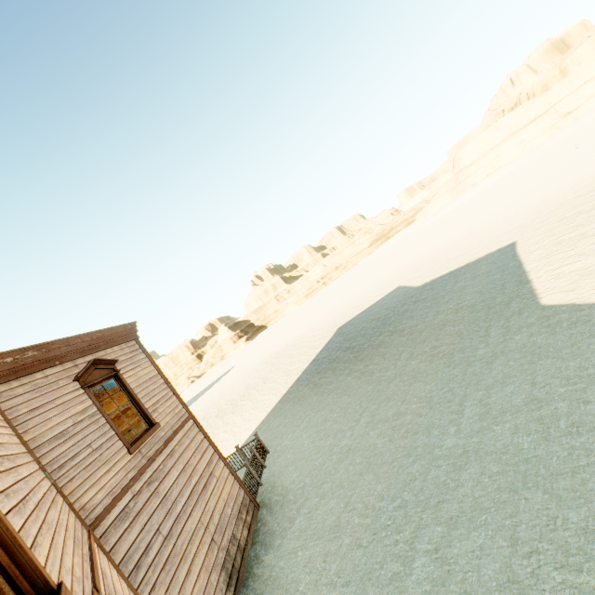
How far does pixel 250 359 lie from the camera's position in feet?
163

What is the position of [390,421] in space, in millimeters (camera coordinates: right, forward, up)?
(2863, 9117, -3804)

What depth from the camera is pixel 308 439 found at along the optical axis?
11.5 metres

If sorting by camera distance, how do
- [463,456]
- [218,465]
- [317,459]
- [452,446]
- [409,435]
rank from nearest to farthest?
1. [463,456]
2. [452,446]
3. [409,435]
4. [218,465]
5. [317,459]

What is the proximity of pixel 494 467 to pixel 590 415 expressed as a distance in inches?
76.7

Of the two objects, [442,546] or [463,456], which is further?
[463,456]

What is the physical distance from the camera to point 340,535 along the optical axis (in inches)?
257

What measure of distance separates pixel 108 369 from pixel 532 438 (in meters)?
9.53

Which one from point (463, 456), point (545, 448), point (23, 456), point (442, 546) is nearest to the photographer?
point (23, 456)

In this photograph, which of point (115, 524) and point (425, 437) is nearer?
point (115, 524)

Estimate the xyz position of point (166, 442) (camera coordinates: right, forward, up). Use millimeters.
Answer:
(-3392, 7727, -3755)

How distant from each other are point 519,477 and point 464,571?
1.84 m

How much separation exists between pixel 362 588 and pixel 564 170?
34036mm

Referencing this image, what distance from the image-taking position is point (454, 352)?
1038 cm

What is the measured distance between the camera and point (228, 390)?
3462 cm

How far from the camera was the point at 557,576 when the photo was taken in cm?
383

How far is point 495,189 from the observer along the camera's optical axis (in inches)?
1800

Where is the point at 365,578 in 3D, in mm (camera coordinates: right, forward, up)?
(1230, 5355, -5063)

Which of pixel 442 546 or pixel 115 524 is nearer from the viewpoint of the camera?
pixel 442 546

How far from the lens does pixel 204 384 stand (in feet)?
203

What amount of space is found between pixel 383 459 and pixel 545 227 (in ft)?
52.1

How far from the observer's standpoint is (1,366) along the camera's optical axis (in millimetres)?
5262

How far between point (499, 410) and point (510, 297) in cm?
632
